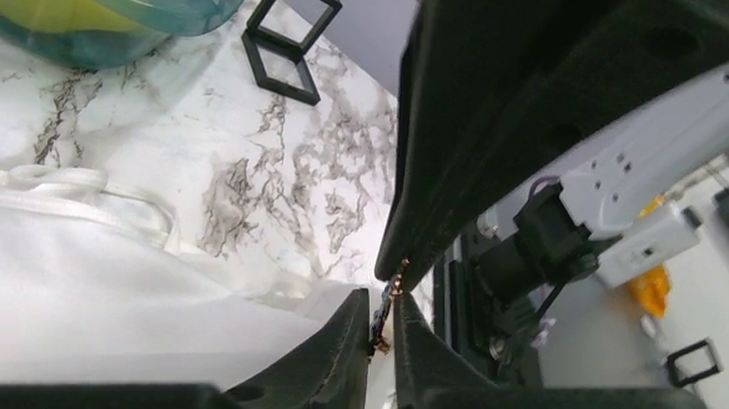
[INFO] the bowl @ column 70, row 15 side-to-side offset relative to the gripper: left 19.0 cm
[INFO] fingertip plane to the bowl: 20.4 cm
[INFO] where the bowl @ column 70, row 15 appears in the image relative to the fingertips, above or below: above
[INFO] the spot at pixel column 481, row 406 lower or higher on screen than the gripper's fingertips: lower
